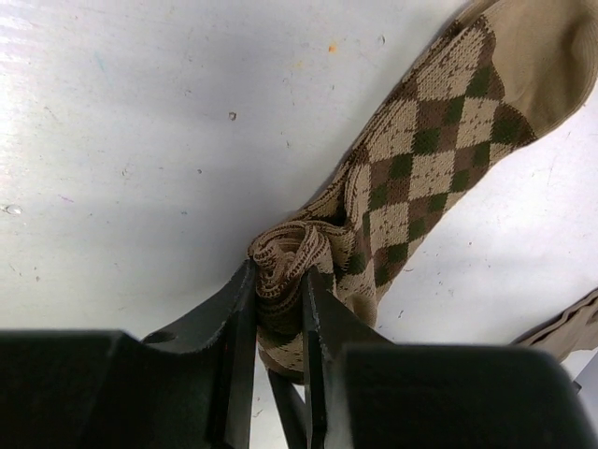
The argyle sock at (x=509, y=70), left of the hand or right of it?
Right.
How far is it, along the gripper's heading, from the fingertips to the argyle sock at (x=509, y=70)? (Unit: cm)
8.0 centimetres.
